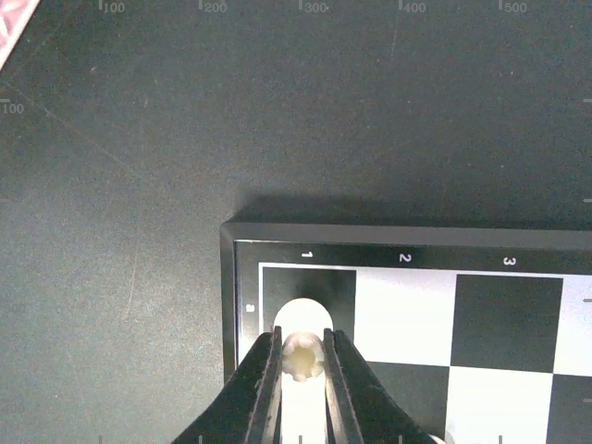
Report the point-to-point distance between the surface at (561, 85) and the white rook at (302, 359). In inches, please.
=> About 4.6 inches
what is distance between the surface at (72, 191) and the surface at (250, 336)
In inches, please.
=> About 3.7 inches
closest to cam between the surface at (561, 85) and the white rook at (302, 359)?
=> The white rook at (302, 359)
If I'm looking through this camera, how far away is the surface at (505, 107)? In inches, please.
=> About 4.7 inches
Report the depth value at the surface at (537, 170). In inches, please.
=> About 4.7 inches
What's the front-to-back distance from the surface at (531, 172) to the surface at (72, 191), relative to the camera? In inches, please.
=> About 1.1 inches
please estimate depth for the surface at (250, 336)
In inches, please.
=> About 5.0 inches
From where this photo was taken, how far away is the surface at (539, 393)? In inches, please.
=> About 4.5 inches
